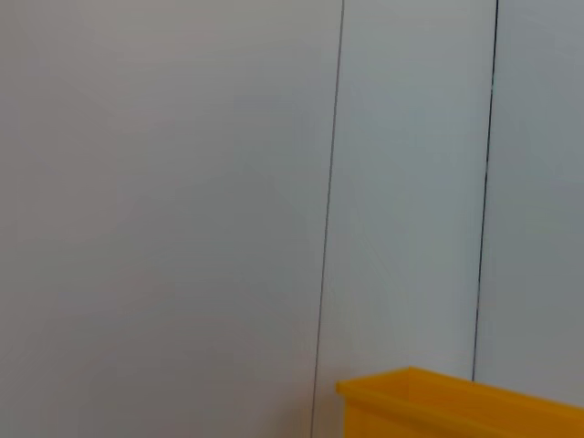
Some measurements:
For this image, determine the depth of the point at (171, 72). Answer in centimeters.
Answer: 46.1 cm.
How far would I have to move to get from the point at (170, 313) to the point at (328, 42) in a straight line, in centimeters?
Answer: 33.9 cm.
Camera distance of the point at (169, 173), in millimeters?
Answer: 462 mm.
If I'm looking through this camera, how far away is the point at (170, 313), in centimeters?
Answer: 46.6 cm.
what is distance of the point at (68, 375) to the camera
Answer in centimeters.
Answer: 40.4 cm.
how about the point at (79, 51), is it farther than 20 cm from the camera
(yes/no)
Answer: Yes.
